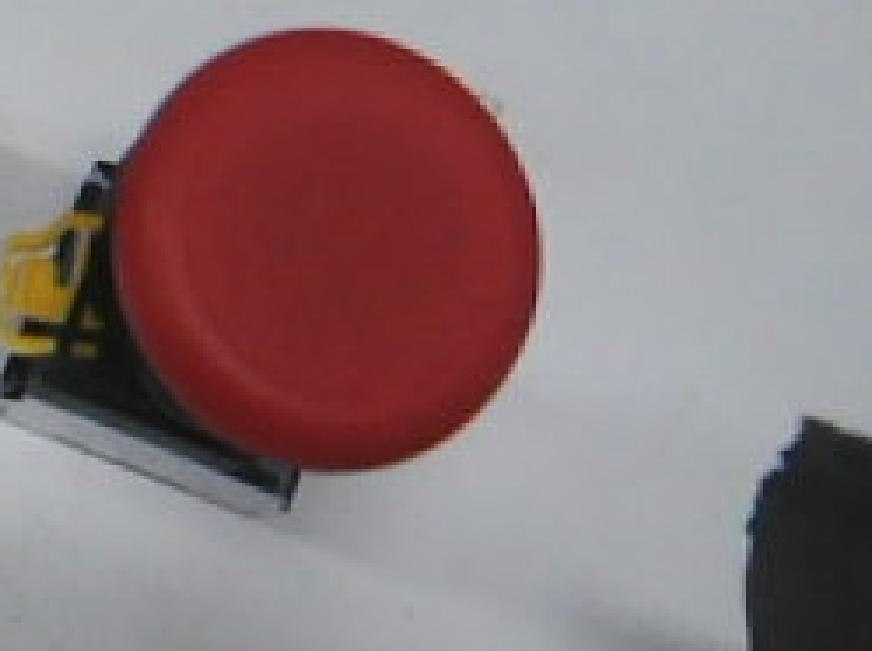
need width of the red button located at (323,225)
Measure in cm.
Probably around 3.7 cm.
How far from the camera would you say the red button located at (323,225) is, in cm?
About 14.7 cm from the camera.
